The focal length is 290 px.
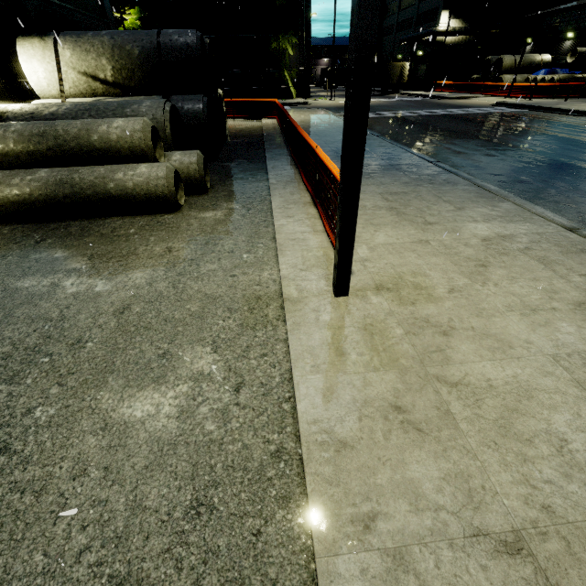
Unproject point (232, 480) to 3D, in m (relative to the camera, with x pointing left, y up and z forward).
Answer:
(0.45, -1.39, 2.17)

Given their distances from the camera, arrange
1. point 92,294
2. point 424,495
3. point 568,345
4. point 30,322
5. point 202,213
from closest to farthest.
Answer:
point 424,495 → point 568,345 → point 30,322 → point 92,294 → point 202,213

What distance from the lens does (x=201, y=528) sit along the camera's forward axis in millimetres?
1938

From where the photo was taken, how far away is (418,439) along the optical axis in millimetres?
2232

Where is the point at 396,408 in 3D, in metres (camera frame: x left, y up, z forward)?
(-0.87, -0.96, 2.44)

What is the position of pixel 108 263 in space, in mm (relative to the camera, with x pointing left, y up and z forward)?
(3025, 488, 4805)

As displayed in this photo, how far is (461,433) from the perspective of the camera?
2260mm

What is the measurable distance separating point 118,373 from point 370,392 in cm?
249

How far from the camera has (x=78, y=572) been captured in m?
1.78

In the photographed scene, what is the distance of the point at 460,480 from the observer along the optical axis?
200cm

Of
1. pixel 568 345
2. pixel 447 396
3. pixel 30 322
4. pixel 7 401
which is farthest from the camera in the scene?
pixel 30 322

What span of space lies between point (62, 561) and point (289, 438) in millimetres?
1596

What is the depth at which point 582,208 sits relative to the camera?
651cm

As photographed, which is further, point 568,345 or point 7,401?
point 568,345

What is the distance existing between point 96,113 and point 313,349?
343 inches

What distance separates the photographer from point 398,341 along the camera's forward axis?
3.04m

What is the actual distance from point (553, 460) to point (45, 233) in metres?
8.07

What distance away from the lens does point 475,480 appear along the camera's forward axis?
200cm

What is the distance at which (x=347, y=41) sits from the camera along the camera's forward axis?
3125 inches

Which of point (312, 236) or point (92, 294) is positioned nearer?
point (92, 294)

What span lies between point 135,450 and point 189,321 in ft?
5.06

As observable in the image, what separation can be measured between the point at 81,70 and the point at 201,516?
12.9m

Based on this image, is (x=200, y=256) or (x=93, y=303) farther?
(x=200, y=256)
